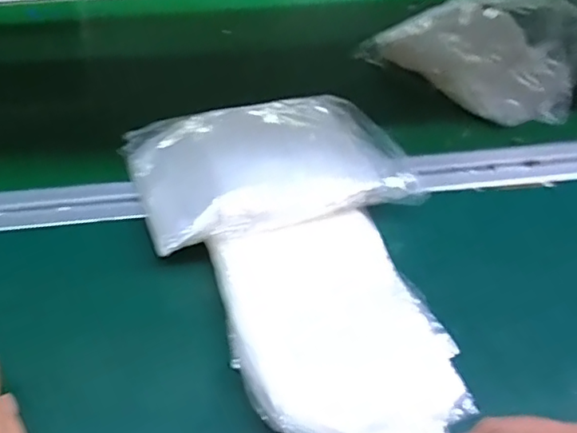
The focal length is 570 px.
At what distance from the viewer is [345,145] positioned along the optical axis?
450mm

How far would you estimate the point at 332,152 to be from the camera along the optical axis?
44.4cm

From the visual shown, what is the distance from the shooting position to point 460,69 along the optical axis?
0.55m

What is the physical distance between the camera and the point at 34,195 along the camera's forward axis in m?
0.45

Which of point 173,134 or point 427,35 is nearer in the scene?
point 173,134

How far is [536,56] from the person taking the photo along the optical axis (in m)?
0.61

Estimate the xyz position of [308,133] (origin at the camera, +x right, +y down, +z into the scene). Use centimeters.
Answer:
(1.1, -6.0, 44.6)

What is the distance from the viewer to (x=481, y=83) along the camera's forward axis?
1.783ft

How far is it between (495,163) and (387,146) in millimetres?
121

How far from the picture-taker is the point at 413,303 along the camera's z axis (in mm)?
392

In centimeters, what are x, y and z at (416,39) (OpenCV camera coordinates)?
(11.2, -15.9, 57.8)

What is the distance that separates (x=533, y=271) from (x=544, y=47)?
0.873 ft

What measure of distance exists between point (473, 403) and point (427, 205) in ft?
0.54

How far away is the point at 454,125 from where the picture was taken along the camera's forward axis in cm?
59.9

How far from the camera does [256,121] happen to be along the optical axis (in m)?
0.46

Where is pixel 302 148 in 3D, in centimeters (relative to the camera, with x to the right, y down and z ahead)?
(0.7, -4.7, 43.8)

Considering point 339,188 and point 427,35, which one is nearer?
point 339,188

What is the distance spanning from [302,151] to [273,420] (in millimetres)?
206

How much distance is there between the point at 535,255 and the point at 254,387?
0.25m

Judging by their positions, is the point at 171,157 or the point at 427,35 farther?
the point at 427,35
